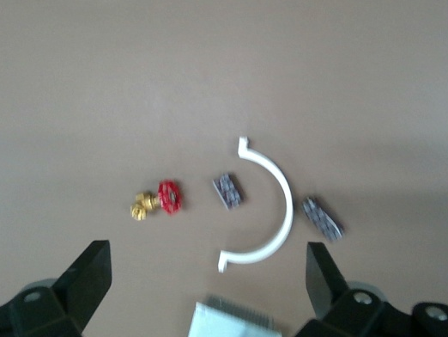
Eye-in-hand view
On which side, left or right, of the fingers is the white curved bracket? Tell me briefly. -> Right, no doubt.
would 0.57 m of forward travel leave the gripper short of the white curved bracket
Answer yes or no. -> no
